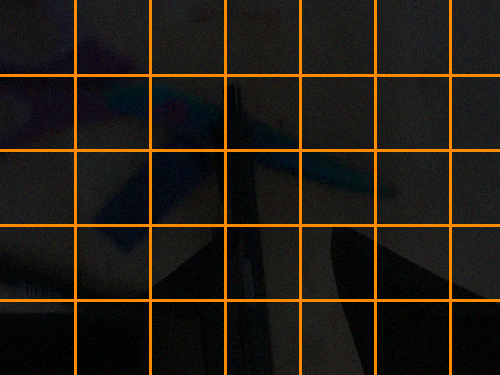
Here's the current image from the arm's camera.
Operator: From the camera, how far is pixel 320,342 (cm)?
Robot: As far as I can tell, pixel 320,342 is 14.5 centimeters from the camera.
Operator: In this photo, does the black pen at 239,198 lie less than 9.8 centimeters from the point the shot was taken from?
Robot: no
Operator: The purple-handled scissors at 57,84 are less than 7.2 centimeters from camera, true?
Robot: no
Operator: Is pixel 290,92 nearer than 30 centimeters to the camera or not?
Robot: yes
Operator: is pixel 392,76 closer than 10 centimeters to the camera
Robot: no
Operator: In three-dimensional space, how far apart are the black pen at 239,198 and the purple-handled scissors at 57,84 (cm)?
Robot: The direct distance between the black pen at 239,198 and the purple-handled scissors at 57,84 works out to 7.7 centimeters.
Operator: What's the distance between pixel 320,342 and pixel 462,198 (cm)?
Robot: The distance separating pixel 320,342 and pixel 462,198 is roughly 8.4 centimeters.
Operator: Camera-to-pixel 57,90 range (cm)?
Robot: The camera sees pixel 57,90 at a depth of 12.2 centimeters.
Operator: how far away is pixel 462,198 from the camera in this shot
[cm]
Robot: The depth of pixel 462,198 is 13.4 centimeters.
